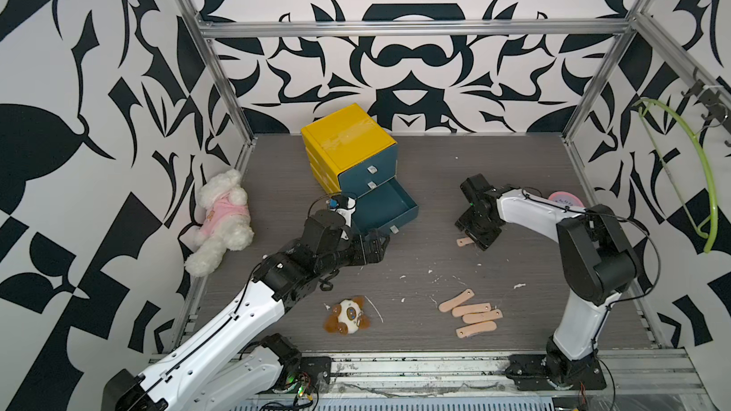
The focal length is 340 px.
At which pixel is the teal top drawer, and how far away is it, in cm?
(363, 171), 86.6 cm
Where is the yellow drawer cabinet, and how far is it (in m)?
(334, 146), 0.857 m
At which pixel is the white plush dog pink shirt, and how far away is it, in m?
(226, 224), 0.896 m
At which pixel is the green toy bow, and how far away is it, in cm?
(712, 237), 67.5 cm
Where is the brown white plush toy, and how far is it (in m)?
(346, 316), 0.802 m
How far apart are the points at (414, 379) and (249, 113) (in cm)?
95.5
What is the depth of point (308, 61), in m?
1.045
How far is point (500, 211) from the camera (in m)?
0.698
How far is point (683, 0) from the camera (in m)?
0.792
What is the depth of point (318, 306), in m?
0.854
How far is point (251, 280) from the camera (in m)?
0.523
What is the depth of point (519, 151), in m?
1.228
